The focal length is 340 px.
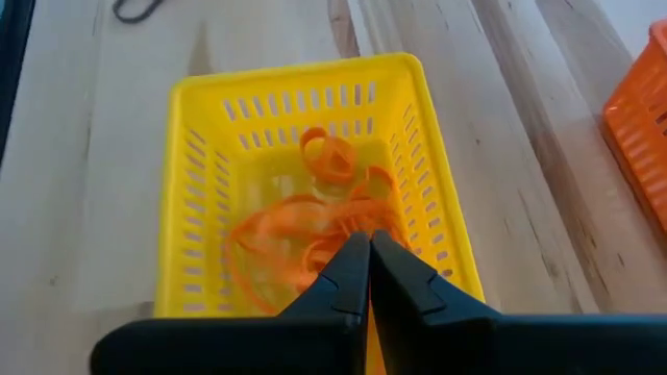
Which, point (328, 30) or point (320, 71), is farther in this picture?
point (328, 30)

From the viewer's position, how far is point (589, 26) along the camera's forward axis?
23.1 centimetres

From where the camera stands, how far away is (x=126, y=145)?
0.670 ft

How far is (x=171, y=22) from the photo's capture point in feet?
0.78

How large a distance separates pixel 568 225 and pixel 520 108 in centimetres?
7.5

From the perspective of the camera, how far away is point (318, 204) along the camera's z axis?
179 mm

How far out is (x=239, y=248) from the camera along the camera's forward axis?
6.78 inches

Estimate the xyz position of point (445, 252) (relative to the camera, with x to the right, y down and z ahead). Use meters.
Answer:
(0.041, 0.025, 0.132)

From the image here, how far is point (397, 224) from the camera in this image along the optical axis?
17.0 cm

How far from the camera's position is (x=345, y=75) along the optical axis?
15.5cm

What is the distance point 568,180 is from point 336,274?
179mm

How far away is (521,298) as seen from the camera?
170 mm

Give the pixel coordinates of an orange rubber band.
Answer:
(352, 221)

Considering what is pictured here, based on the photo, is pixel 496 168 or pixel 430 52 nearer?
pixel 496 168

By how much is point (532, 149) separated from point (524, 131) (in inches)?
0.48

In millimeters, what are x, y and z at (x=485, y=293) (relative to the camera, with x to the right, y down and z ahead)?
(74, 53, 171)

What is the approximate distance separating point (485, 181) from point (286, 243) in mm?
116

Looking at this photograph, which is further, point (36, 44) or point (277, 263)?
point (36, 44)
